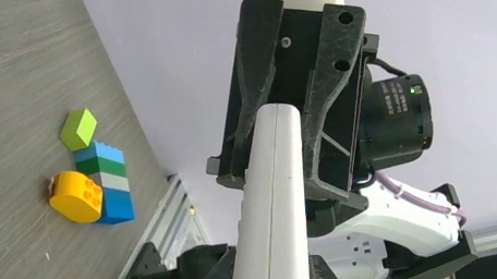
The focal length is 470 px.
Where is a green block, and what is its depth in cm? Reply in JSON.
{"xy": [94, 166], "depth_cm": 58.0}
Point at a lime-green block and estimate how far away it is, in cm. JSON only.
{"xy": [77, 129], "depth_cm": 57.0}
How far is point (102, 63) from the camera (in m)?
0.724
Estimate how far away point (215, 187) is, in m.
0.901
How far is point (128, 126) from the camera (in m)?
0.756
